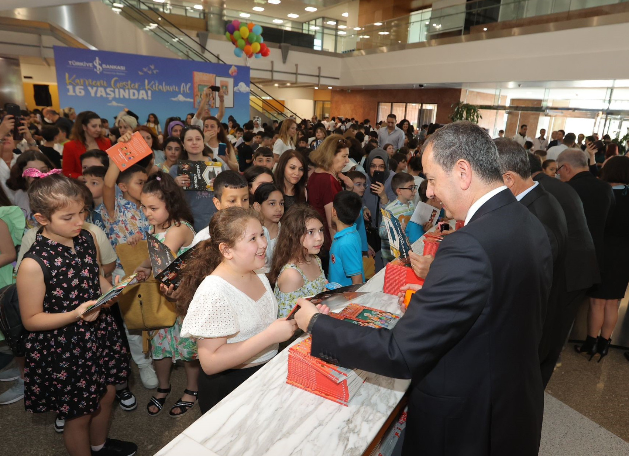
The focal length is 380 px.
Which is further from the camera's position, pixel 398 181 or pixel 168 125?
pixel 168 125

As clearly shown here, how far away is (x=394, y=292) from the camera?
2203 mm

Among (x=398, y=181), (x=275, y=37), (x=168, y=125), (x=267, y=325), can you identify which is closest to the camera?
(x=267, y=325)

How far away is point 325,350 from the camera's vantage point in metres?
1.25

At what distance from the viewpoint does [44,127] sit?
229 inches

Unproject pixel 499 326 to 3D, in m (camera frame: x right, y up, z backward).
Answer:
(0.57, -0.31, -1.17)

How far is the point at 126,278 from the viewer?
6.20 ft

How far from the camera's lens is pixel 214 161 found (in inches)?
168

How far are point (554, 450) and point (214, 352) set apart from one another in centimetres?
252

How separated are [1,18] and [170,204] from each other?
9328 mm

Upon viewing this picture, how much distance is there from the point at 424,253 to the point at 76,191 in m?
2.07

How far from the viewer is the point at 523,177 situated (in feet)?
7.00

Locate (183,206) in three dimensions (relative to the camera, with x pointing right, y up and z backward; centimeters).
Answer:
(-94, 15, -270)

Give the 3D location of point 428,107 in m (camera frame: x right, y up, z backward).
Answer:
(4.86, 5.12, -16.14)

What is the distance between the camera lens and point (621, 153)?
363 inches

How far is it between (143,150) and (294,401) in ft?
7.08

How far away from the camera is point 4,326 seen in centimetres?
205

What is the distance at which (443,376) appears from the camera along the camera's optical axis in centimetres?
125

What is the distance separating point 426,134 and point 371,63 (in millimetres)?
6649

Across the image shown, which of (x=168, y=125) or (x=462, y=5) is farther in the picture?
(x=462, y=5)

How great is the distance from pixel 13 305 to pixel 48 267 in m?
0.48

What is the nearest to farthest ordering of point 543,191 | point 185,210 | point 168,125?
point 543,191, point 185,210, point 168,125

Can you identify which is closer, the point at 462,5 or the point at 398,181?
the point at 398,181
